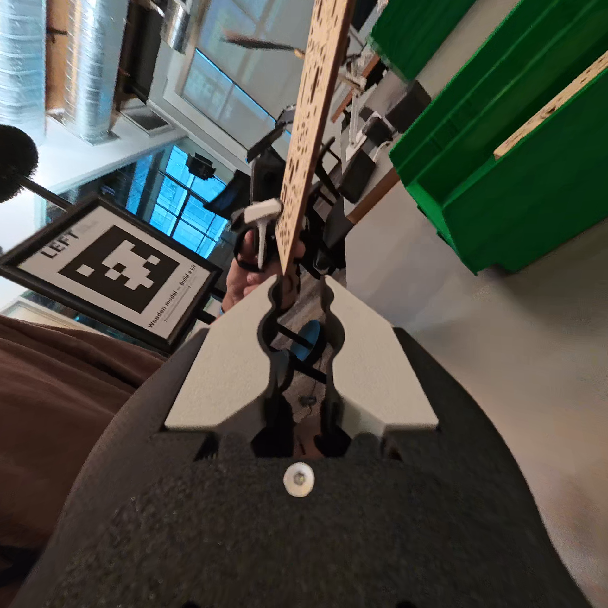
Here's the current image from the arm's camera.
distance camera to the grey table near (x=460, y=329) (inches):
9.3
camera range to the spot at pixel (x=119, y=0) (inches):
89.0
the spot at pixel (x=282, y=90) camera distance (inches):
163.9
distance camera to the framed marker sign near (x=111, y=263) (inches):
20.4
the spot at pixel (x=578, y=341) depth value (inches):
6.4
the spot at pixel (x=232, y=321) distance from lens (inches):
3.9
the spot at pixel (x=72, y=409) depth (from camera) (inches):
10.5
